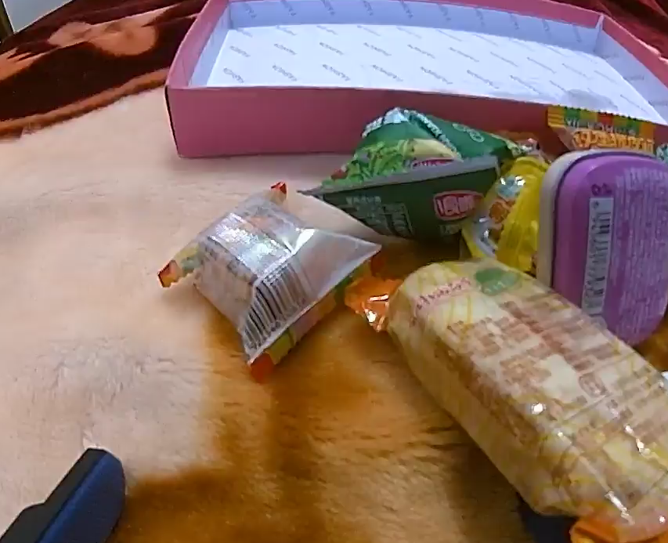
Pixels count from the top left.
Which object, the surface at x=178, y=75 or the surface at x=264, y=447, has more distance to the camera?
The surface at x=178, y=75.

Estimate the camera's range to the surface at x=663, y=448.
Around 66 millimetres.

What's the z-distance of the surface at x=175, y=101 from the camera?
Around 169 millimetres.

